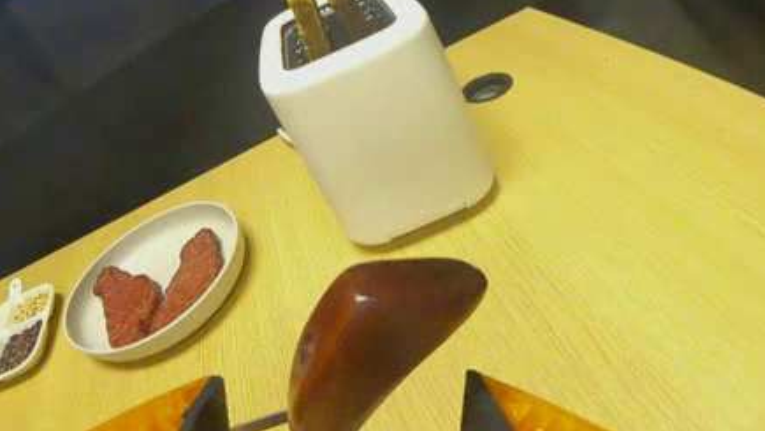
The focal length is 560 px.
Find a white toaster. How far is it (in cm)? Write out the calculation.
Pixel: (377, 111)
Edge pixels: (294, 146), (455, 73)
Apparent span = √((455 - 294)² + (146 - 73)²) = 177 px
Actual span ≈ 11.1 cm
Depth = focal length × actual span / apparent span = 560 × 11.1 / 177 = 35.1 cm
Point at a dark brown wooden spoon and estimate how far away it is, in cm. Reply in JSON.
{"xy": [349, 384], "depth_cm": 10.6}
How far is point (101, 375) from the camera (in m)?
0.407
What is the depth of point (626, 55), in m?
0.462
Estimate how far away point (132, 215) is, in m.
0.655
